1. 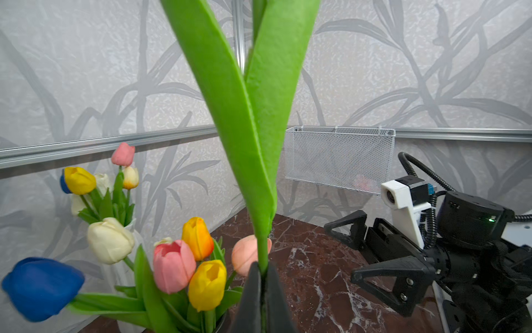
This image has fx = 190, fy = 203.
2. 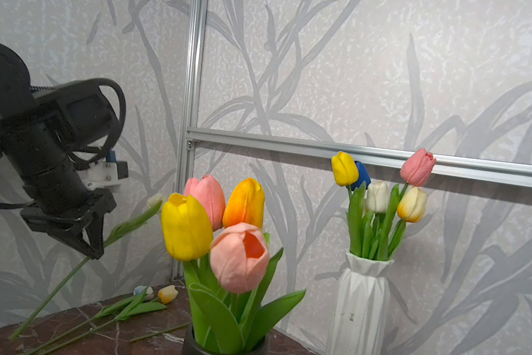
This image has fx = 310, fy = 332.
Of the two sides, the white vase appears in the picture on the right.
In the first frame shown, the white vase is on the left.
